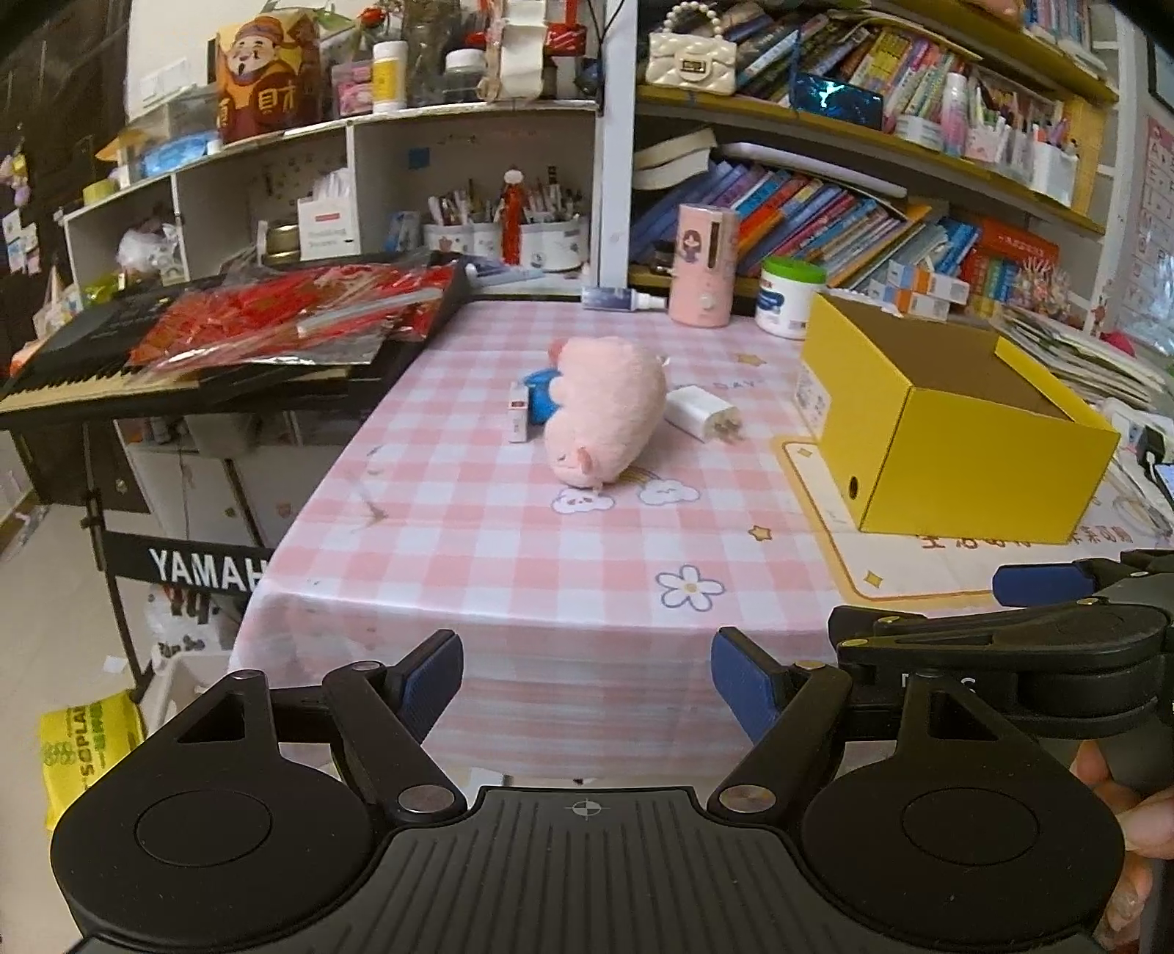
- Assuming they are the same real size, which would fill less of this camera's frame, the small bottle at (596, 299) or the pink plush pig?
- the small bottle
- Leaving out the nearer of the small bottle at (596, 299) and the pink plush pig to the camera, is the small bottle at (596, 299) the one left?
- yes
